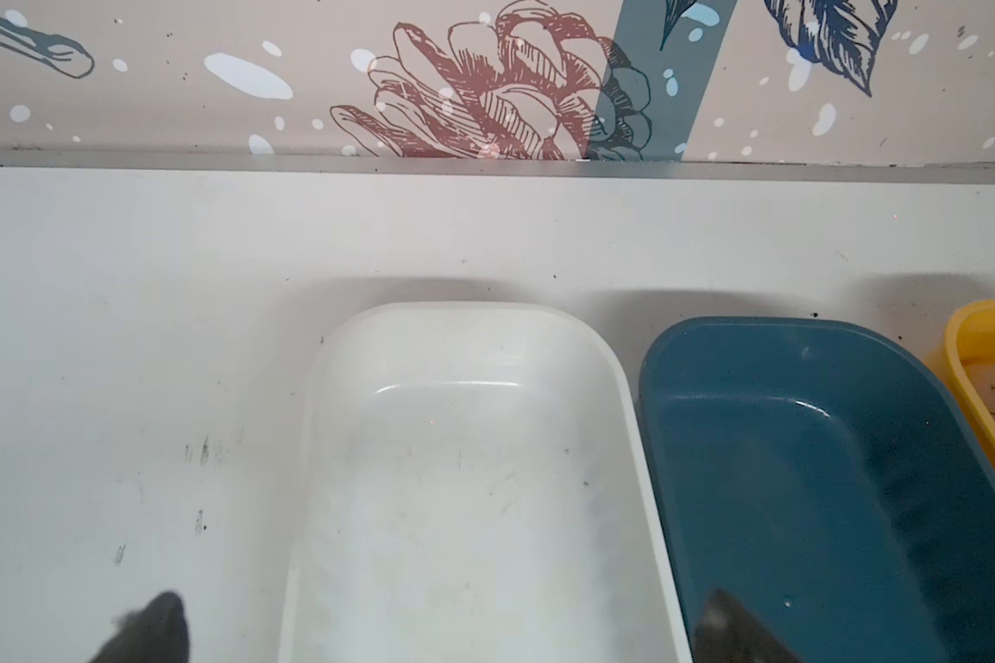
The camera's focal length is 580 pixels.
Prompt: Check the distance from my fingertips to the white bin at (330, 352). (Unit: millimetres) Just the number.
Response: 213

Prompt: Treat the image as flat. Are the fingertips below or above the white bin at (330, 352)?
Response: below

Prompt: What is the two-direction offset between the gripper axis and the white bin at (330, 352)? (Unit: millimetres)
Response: 55 left; 76 down

